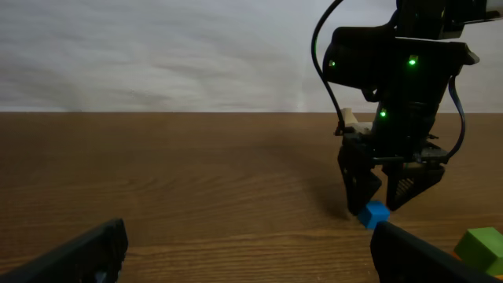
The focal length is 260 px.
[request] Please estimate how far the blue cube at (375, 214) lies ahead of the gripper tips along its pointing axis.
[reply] Something like 191 mm.
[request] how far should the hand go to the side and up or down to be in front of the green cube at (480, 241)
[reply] I'd say 220 mm right and 121 mm down.
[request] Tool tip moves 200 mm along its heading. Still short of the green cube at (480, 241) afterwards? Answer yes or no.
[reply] no
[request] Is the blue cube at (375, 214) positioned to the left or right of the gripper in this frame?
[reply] The blue cube at (375, 214)? right.
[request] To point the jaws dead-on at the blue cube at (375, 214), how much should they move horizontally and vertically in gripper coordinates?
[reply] Move 155 mm right and 155 mm down.
